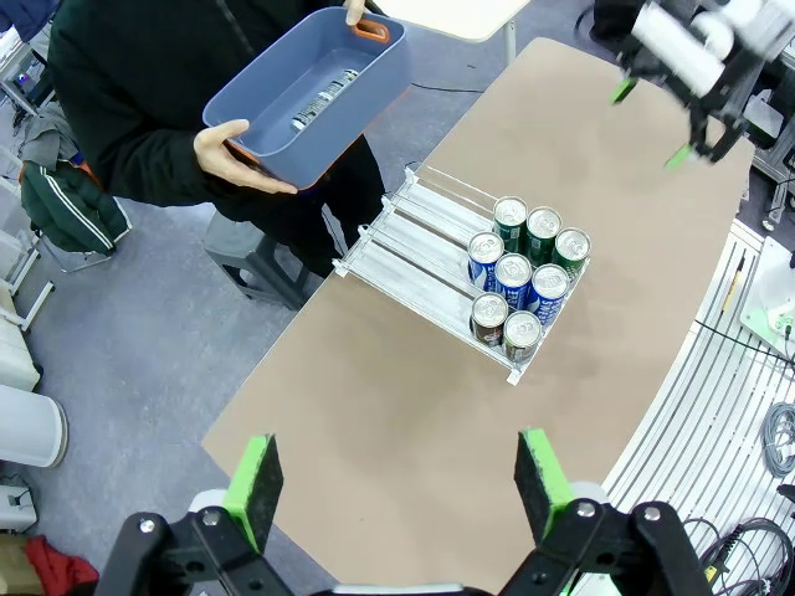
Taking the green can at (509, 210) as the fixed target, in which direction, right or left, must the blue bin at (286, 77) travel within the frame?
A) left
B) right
B) right
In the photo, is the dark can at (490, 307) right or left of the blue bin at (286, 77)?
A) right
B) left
A) right
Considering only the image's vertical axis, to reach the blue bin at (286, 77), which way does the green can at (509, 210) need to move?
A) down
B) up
B) up
